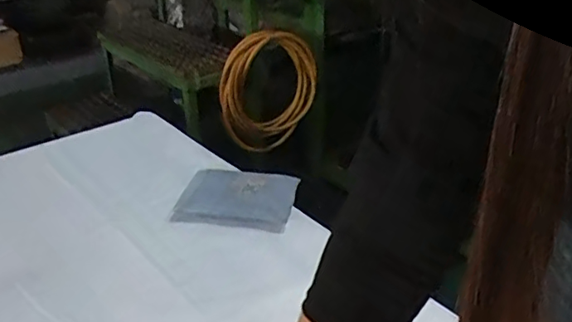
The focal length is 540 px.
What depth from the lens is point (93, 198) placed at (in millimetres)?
893

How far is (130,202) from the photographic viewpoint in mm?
883

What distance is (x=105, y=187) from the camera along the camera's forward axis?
918 millimetres

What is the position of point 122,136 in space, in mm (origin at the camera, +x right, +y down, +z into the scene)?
(-317, -47, 1050)

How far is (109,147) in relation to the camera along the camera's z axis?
1.021m

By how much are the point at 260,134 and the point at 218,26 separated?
0.909 m

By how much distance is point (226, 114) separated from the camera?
167.3cm

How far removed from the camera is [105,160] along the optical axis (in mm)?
988

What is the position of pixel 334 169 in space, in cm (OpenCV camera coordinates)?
(20.1, 3.6, 225.0)

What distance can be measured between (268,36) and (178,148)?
0.818m

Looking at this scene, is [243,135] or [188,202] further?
[243,135]

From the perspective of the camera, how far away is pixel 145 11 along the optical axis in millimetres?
2512

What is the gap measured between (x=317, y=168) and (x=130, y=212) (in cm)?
148.0

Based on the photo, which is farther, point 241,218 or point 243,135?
point 243,135

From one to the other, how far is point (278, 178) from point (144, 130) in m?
0.366

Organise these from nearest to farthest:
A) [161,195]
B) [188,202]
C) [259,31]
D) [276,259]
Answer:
1. [276,259]
2. [188,202]
3. [161,195]
4. [259,31]

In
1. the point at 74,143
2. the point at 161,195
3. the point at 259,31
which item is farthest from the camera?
the point at 259,31

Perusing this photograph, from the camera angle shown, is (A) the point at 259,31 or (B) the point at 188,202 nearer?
(B) the point at 188,202

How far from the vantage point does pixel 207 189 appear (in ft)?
2.631

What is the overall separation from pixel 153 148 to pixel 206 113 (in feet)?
2.298

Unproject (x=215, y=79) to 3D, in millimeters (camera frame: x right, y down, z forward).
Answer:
(-227, -261, 1734)

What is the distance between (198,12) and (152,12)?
222mm

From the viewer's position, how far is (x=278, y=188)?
0.793 metres
